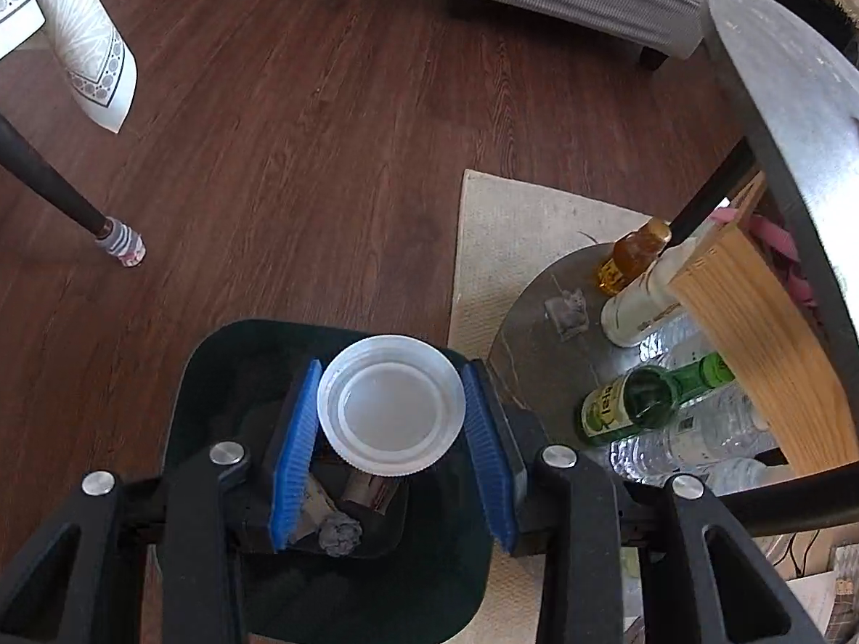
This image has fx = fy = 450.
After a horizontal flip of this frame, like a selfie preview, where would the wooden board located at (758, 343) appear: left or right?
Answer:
Left.
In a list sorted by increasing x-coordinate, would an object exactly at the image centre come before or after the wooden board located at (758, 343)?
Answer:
Before.
